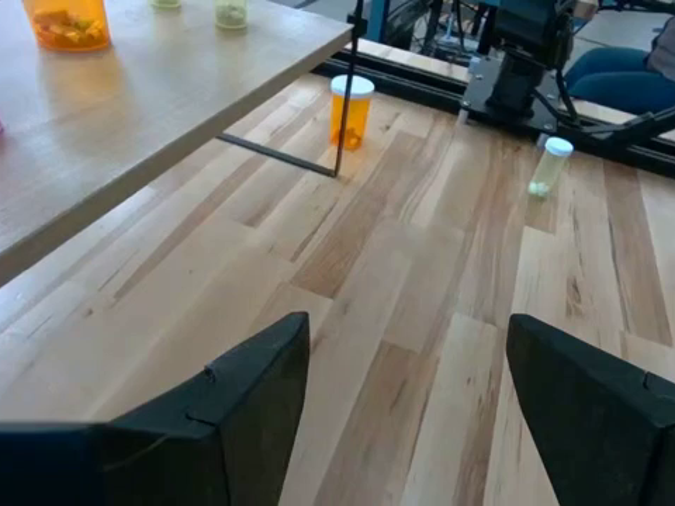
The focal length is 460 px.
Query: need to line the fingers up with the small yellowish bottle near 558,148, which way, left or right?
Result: Right.
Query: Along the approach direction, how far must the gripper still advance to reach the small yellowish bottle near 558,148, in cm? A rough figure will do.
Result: 38 cm.
